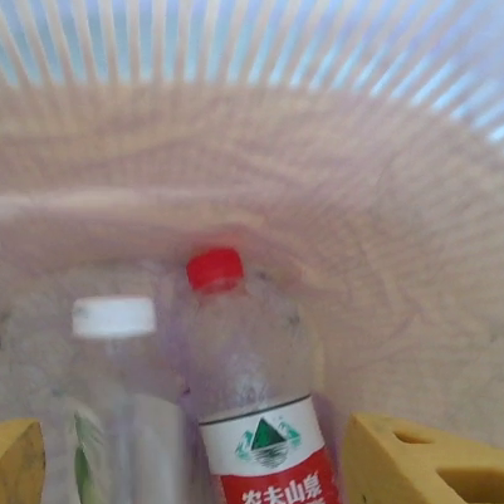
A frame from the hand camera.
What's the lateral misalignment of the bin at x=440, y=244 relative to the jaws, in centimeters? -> right by 8.6cm
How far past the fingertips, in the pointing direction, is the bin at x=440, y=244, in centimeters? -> about 8.7cm
